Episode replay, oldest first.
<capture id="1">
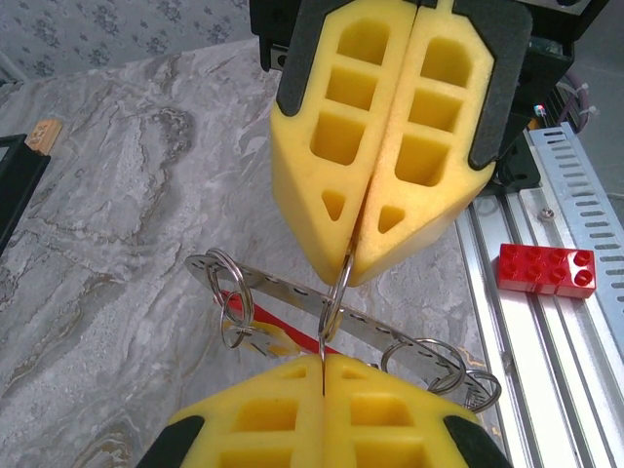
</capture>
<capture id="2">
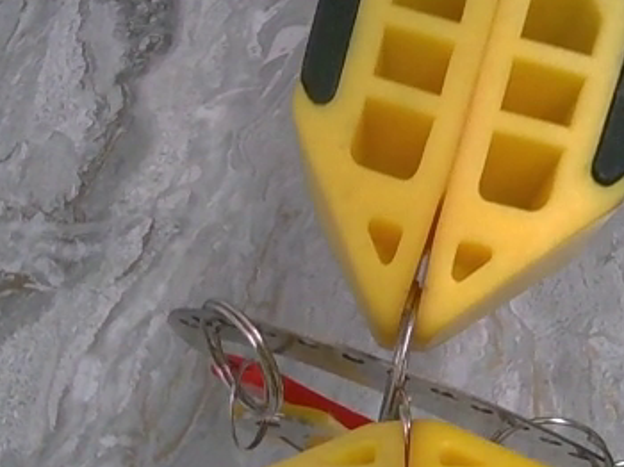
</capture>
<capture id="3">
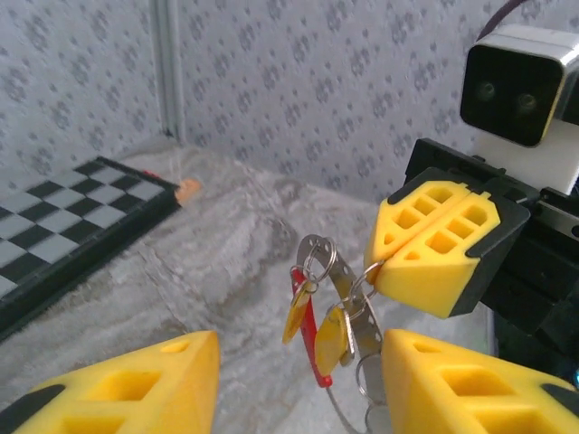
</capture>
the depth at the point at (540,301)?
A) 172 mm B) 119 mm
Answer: A
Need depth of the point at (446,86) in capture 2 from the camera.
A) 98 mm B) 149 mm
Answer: A
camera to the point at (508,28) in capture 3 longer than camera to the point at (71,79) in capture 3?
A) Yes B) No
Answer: B
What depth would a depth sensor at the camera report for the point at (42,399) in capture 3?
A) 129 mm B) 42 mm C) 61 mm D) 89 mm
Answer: C
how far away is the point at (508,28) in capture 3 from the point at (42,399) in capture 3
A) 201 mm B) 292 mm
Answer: A
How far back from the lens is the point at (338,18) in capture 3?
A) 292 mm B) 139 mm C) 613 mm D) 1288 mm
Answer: C
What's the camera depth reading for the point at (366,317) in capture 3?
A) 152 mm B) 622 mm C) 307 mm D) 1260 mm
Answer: A
